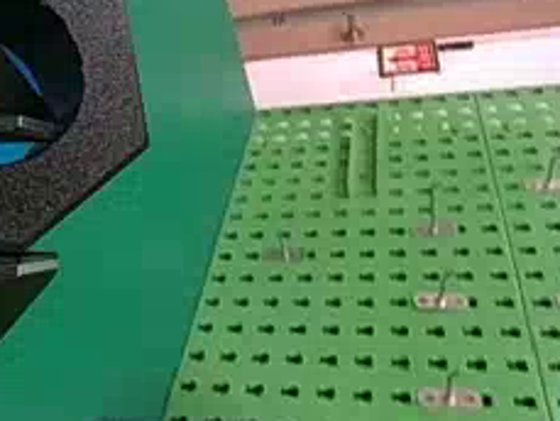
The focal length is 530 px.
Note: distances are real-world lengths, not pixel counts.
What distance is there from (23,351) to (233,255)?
1.628 feet

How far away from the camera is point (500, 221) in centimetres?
88.5

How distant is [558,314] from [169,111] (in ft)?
2.065

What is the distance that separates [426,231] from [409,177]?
0.469 ft

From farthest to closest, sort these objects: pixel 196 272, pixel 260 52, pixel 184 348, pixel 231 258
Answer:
pixel 260 52 > pixel 231 258 > pixel 196 272 > pixel 184 348

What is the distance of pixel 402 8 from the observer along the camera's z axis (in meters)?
1.832

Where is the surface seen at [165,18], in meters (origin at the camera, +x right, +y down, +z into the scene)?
(-0.177, -0.295, 0.799)

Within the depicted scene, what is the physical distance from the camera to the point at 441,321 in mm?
768

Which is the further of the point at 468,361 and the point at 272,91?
the point at 272,91

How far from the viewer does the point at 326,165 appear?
108.0 cm

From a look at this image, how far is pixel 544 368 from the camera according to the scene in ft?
2.269

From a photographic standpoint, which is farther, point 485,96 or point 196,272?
point 485,96

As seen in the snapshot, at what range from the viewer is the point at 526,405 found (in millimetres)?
671

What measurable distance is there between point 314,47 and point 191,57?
3.061ft

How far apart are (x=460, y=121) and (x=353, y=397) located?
0.650 m

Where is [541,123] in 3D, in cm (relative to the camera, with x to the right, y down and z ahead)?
(52.0, -17.3, 104.9)

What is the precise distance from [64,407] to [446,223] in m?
0.647

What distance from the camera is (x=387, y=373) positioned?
72.7cm

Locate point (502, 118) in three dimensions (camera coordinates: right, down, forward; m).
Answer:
(0.457, -0.189, 1.085)

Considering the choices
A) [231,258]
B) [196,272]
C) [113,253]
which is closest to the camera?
[113,253]

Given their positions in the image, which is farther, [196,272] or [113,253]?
[196,272]

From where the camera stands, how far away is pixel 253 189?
1066 millimetres

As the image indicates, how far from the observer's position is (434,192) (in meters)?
0.956
